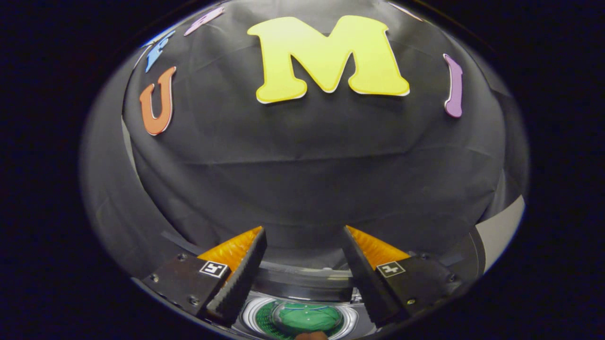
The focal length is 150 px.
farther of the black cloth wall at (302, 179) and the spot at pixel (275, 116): black cloth wall at (302, 179)
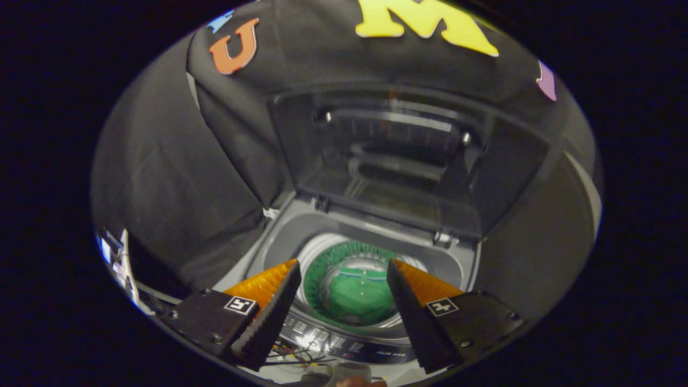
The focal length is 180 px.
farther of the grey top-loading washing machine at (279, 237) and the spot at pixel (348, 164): grey top-loading washing machine at (279, 237)
